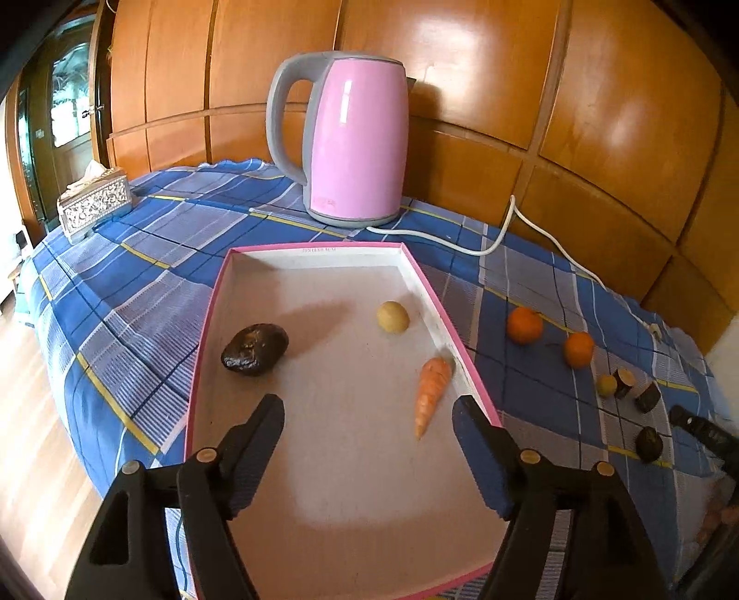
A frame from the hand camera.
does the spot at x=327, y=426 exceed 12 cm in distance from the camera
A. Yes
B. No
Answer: A.
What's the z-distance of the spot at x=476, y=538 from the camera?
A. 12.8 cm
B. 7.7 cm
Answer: A.
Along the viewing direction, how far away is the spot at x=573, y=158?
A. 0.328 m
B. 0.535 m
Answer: A.
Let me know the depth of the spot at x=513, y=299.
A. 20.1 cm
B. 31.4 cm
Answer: B.
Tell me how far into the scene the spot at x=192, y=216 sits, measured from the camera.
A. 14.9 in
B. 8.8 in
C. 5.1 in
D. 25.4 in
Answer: A.
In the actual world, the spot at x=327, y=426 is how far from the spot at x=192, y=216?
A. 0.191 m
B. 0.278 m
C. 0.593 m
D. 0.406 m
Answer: D.
